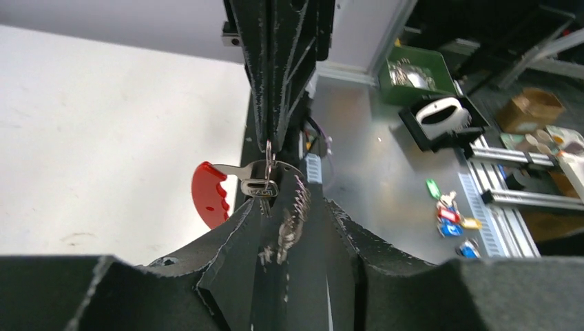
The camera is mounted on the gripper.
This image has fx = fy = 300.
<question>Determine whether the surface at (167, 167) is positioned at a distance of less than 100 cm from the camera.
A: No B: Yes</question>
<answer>B</answer>
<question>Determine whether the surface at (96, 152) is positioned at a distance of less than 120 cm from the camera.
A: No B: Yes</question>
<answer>B</answer>
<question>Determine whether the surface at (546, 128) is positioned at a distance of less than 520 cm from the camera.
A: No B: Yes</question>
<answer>B</answer>
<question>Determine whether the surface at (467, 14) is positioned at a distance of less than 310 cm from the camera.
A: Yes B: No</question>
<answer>A</answer>
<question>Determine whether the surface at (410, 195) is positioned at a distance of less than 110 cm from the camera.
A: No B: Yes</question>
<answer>B</answer>
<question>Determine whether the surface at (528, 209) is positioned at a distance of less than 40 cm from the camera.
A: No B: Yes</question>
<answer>A</answer>
